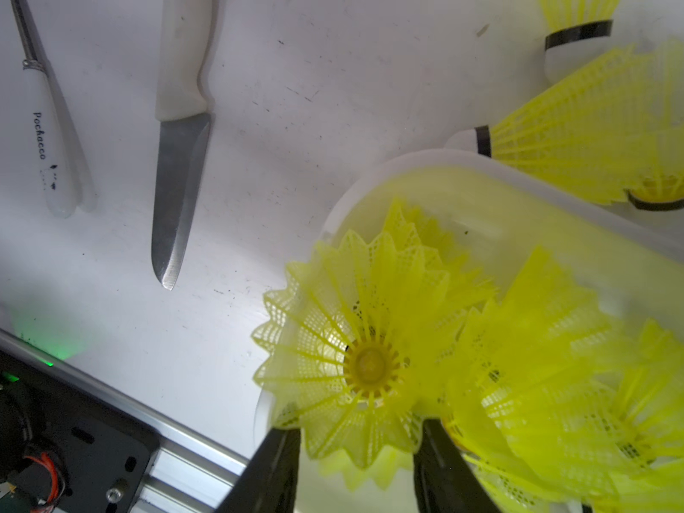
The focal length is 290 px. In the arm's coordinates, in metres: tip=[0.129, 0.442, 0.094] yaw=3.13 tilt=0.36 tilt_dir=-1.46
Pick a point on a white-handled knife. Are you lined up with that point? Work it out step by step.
White-handled knife: pixel (182, 107)
Spot straight below the gripper: (357, 327)
Gap right in the picture ≈ -0.096 m
Gap up in the picture ≈ 0.118 m
Picture right, in the arm's axes = (cos(yaw), sin(yaw)) = (cos(3.13), sin(3.13)) = (-1.000, 0.012)
Picture up, in the arm's axes = (-sin(yaw), cos(yaw)) = (-0.012, -1.000)
Move = gap right × picture right + gap up × picture up = -0.096 × (-1.000, 0.012) + 0.118 × (-0.012, -1.000) = (0.095, -0.119) m
Target = tip + move = (0.129, 0.442) + (0.095, -0.119) = (0.224, 0.323) m
Distance to move = √(0.095² + (-0.119)²) = 0.152 m
Lined up (within 0.02 m)? 0.152 ≥ 0.02, so no
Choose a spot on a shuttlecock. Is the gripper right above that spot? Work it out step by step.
Shuttlecock: pixel (578, 20)
Spot straight below the gripper: (357, 327)
Gap right in the picture ≈ 0.105 m
Gap up in the picture ≈ 0.151 m
Picture right, in the arm's axes = (cos(yaw), sin(yaw)) = (cos(3.13), sin(3.13)) = (-1.000, 0.012)
Picture up, in the arm's axes = (-sin(yaw), cos(yaw)) = (-0.012, -1.000)
Move = gap right × picture right + gap up × picture up = 0.105 × (-1.000, 0.012) + 0.151 × (-0.012, -1.000) = (-0.107, -0.150) m
Target = tip + move = (0.129, 0.442) + (-0.107, -0.150) = (0.022, 0.292) m
Distance to move = √((-0.107)² + (-0.150)²) = 0.184 m
Lined up (within 0.02 m)? 0.184 ≥ 0.02, so no
